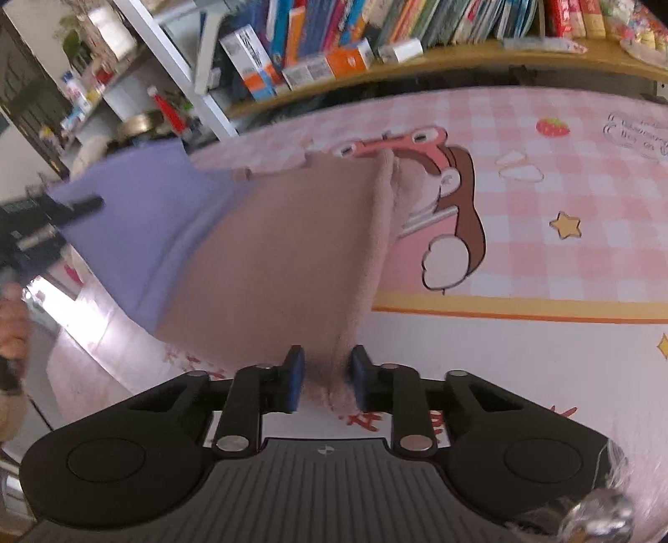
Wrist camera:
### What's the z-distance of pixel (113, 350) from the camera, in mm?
310

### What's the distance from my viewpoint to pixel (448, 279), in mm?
187

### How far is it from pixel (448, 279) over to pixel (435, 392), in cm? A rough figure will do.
12

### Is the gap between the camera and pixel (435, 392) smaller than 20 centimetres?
yes

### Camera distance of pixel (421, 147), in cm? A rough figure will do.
28

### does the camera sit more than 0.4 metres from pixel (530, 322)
no

